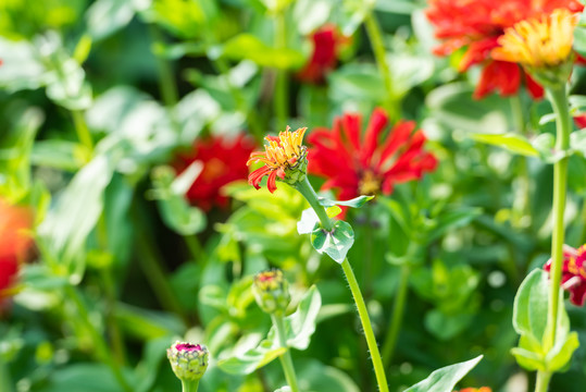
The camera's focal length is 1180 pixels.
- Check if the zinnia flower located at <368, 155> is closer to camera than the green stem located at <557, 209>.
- no
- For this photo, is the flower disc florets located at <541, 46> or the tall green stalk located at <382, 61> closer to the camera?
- I'd say the flower disc florets.
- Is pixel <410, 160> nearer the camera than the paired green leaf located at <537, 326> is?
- no
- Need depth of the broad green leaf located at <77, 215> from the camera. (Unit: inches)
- Approximately 30.3 in.
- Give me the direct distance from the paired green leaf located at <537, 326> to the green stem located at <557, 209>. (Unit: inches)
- About 2.5 in, straight-line.
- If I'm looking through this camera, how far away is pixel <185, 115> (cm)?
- Roughly 92.7 cm.
